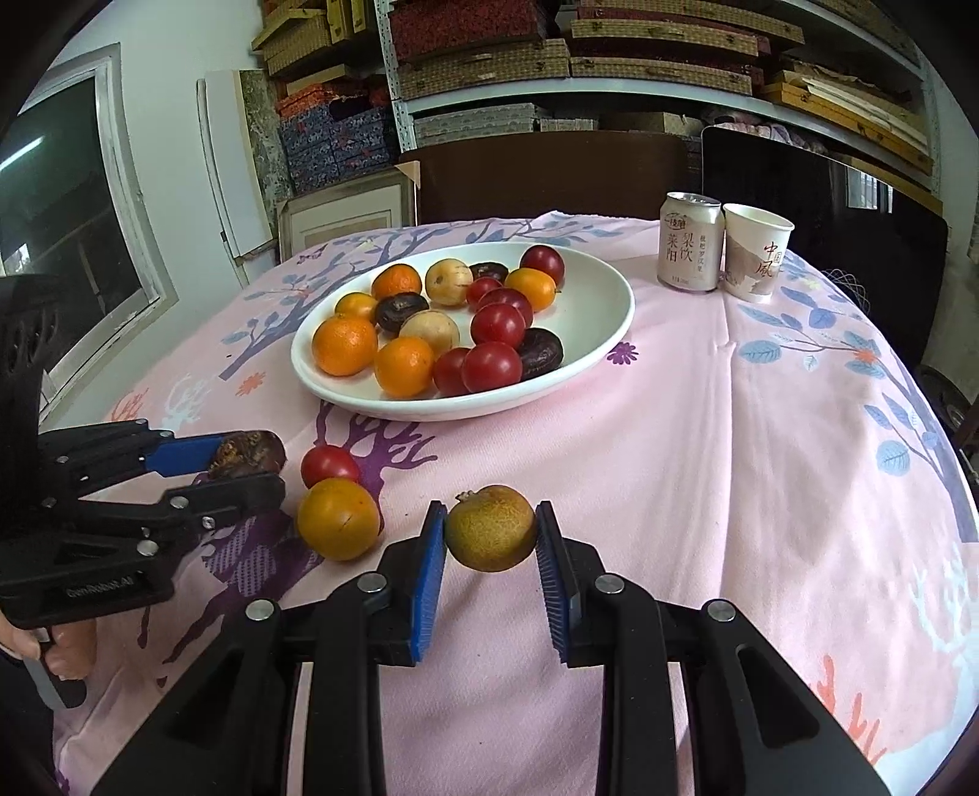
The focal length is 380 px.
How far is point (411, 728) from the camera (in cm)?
10.0
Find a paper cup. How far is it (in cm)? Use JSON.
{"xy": [756, 247], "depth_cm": 24.5}
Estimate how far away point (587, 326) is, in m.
0.26
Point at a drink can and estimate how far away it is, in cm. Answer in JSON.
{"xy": [691, 219], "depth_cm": 26.3}
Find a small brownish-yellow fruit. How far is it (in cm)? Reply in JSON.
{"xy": [491, 529], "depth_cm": 10.5}
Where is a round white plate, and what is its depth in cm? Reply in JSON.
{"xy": [593, 308], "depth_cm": 26.9}
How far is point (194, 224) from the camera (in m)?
0.90
